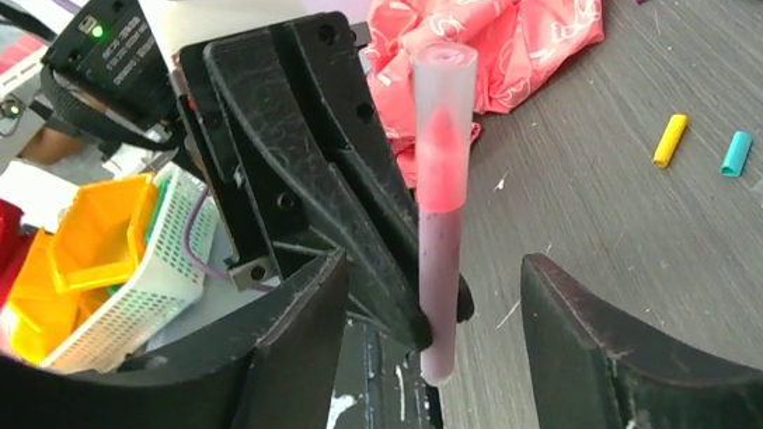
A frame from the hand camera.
the short translucent pink pen cap width across	1.2cm
sensor-to-short translucent pink pen cap distance	11.3cm
